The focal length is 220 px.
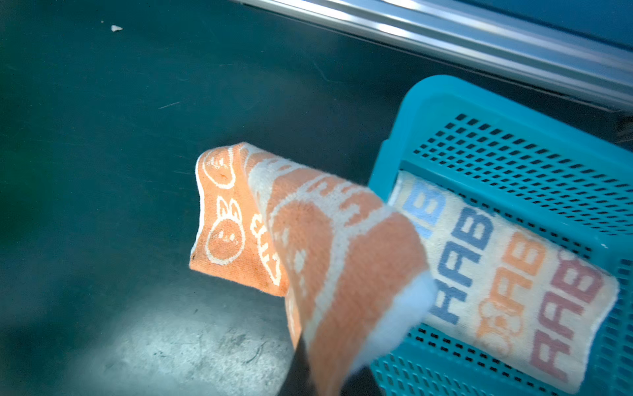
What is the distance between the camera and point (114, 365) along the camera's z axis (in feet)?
0.766

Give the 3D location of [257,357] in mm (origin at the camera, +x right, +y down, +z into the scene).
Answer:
(-67, 176, 242)

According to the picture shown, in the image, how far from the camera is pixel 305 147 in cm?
26.0

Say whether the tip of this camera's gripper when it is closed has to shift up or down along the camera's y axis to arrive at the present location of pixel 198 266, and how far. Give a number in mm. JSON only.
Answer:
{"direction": "down", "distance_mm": 27}

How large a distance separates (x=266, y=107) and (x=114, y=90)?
17.4 centimetres

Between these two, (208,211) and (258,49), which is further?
(258,49)

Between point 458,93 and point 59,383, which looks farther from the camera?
point 59,383

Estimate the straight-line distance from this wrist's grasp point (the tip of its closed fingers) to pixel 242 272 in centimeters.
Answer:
14.5

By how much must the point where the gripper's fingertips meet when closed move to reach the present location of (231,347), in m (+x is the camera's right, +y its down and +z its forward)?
(-0.093, 0.116, 0.147)

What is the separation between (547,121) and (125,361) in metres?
0.442

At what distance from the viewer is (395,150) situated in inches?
6.38

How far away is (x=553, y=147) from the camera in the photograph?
0.175 meters

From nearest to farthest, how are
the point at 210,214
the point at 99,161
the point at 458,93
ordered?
the point at 458,93
the point at 210,214
the point at 99,161

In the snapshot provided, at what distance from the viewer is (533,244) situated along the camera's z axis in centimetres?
24.2

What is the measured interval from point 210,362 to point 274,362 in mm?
69

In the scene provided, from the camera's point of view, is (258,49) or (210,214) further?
(258,49)

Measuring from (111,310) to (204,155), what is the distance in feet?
0.603

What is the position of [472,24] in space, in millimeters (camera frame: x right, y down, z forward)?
(160, -155, 228)

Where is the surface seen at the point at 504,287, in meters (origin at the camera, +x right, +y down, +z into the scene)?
(0.201, 0.104, 0.239)

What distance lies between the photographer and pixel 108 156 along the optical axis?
248mm

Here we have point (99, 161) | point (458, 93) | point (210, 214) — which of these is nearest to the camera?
point (458, 93)

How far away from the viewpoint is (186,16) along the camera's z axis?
263 mm

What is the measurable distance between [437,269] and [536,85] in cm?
24.3

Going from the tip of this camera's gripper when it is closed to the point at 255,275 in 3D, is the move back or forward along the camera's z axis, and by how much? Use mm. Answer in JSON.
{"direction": "forward", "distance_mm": 121}

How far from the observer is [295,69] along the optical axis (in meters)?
0.265

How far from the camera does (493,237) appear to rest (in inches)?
9.59

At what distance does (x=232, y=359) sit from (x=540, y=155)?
0.349m
